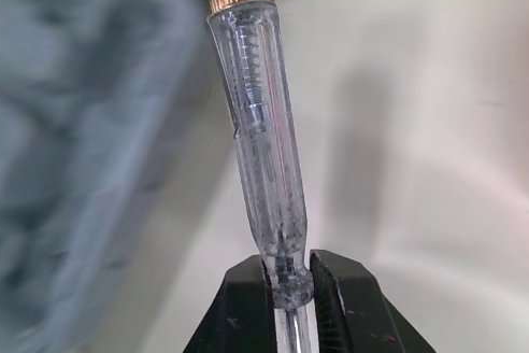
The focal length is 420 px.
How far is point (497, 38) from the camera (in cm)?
9.3
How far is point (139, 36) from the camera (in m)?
0.109
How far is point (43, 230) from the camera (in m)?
0.129
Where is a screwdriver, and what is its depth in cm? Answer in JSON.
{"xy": [244, 17], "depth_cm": 7.8}
